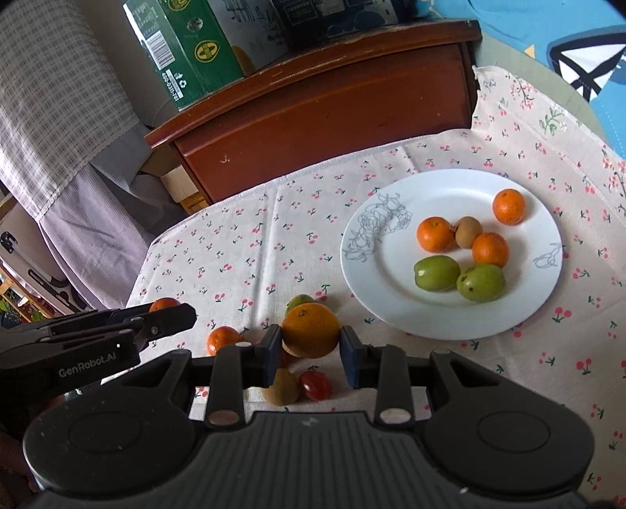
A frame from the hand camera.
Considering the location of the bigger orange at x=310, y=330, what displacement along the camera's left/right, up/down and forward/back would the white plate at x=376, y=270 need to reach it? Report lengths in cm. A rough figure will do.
Left by 6 cm, then down by 3 cm, then back by 11 cm.

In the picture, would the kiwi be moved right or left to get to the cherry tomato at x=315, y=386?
Left.

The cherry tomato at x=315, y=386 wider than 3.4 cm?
No.

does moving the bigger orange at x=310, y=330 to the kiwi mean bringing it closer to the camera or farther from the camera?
Farther.

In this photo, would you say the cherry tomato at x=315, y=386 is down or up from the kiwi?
Down.

